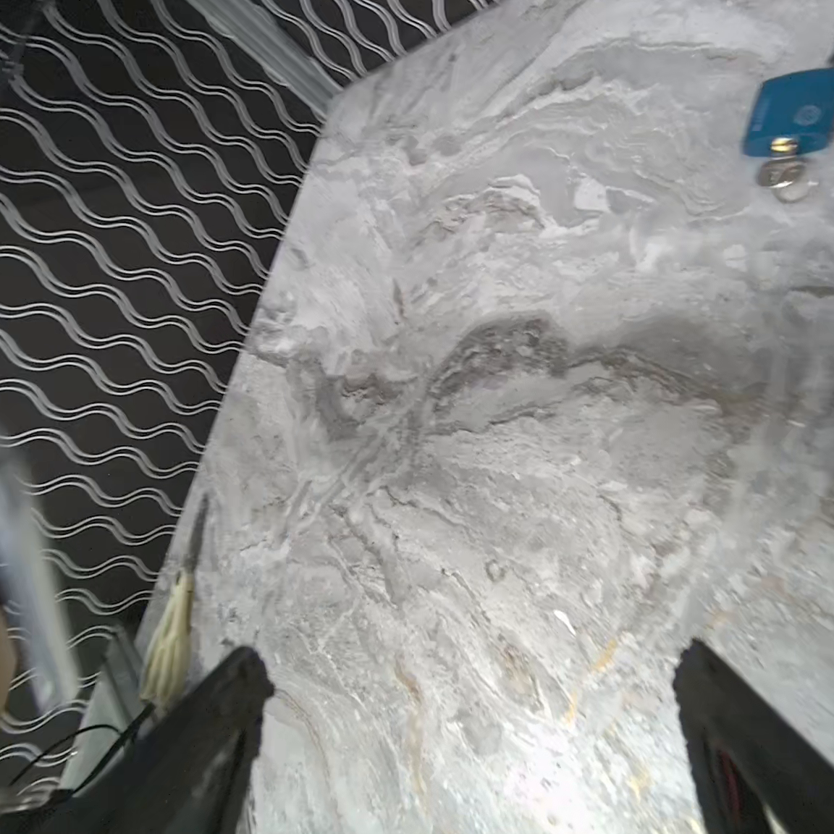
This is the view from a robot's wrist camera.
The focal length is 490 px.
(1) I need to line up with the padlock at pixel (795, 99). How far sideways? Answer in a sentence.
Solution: The left/right displacement of the padlock at pixel (795, 99) relative to the tool tip is 0.16 metres right.
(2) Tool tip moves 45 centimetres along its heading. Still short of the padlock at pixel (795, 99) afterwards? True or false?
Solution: False
